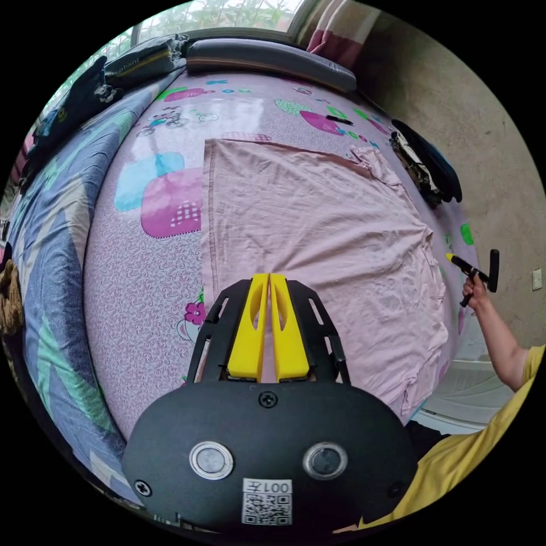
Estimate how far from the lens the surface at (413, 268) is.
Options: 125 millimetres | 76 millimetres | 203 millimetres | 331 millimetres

331 millimetres

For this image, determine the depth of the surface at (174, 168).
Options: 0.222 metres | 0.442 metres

0.222 metres

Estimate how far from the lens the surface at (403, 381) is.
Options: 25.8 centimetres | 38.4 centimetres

25.8 centimetres

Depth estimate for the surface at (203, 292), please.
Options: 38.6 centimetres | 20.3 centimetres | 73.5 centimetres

20.3 centimetres

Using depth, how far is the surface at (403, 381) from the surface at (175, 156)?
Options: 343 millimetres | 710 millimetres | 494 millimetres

710 millimetres

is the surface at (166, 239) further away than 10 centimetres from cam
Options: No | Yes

Yes

